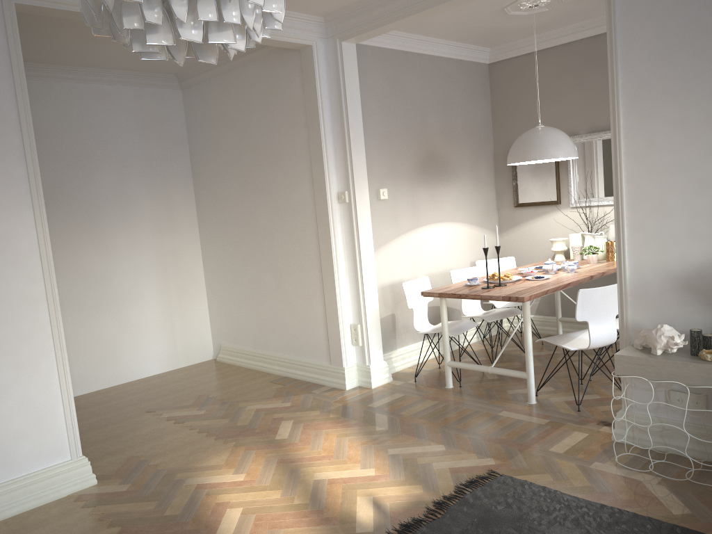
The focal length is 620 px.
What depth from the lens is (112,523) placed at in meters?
2.99

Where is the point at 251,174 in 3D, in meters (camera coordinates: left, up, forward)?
(0.91, 0.89, 5.34)

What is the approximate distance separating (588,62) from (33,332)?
189 inches

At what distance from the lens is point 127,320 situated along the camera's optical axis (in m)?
5.64

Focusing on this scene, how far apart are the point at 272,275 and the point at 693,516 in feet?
11.9

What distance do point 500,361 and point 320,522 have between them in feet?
9.08

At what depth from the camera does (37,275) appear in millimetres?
3277

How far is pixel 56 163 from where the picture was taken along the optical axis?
5.19 meters

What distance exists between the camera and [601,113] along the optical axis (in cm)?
535

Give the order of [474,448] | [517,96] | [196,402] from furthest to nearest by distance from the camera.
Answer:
1. [517,96]
2. [196,402]
3. [474,448]

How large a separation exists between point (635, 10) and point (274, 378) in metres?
3.79

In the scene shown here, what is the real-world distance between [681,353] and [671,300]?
0.30m

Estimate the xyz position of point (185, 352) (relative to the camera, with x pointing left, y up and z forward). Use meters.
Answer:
(1.67, -0.75, 6.05)

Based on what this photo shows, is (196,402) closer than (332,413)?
No

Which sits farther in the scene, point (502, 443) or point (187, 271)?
point (187, 271)

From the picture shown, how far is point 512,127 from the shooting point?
19.6ft

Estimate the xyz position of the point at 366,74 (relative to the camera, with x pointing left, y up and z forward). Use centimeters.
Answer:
(-8, 161, 491)

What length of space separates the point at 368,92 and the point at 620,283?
2.59 meters

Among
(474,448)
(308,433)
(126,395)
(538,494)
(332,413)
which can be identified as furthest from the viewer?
(126,395)

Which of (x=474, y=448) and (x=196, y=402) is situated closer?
(x=474, y=448)

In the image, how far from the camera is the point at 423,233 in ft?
17.9

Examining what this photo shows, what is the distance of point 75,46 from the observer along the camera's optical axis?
15.1ft

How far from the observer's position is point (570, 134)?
18.3 feet
